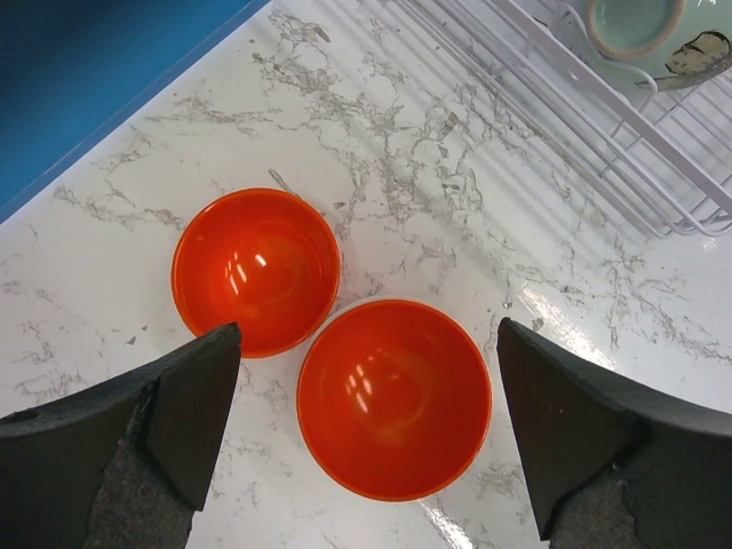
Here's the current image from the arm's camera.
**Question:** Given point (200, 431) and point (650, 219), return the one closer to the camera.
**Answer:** point (200, 431)

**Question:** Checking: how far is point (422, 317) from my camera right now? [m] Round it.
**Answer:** about 0.28 m

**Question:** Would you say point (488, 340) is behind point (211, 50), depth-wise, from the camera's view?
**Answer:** nope

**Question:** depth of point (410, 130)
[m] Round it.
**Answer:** about 0.36 m

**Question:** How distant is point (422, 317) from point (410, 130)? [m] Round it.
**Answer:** about 0.16 m

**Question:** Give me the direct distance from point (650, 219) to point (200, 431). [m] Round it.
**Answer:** about 0.34 m

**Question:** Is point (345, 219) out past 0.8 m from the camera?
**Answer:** nope

